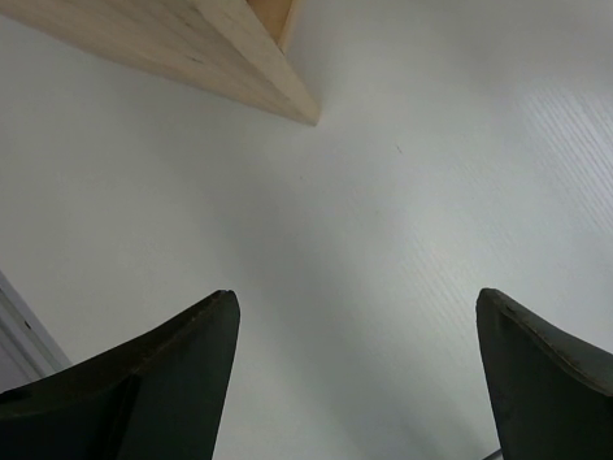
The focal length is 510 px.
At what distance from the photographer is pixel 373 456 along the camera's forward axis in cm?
45.5

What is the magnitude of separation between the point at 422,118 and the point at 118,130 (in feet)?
0.844

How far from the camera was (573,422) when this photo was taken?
7.8cm

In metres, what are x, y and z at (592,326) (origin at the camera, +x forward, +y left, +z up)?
(0.419, -0.250, -0.084)

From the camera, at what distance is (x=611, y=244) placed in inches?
16.11

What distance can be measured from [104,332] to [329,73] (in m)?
0.302

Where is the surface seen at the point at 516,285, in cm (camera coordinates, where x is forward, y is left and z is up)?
(42.2, -18.1, -4.8)

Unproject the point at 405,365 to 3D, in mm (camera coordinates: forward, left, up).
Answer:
(442, -88, -120)

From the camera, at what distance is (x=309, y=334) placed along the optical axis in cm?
44.8

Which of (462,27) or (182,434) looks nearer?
(182,434)

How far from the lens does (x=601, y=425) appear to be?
0.068m

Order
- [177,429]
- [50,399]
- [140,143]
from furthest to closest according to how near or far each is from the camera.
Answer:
[140,143] → [177,429] → [50,399]

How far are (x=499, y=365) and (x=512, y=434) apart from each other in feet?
0.054

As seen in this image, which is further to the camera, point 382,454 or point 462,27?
point 382,454

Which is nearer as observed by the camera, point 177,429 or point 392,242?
point 177,429

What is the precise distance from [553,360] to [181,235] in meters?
0.396

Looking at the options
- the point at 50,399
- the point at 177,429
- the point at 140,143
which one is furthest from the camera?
the point at 140,143

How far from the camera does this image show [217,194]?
0.444 m

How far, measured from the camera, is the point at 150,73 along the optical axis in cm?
42.7

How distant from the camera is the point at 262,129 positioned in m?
0.433

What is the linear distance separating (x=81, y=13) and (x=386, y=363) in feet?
1.149

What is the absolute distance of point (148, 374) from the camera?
0.090 meters

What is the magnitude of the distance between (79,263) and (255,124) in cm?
19.9
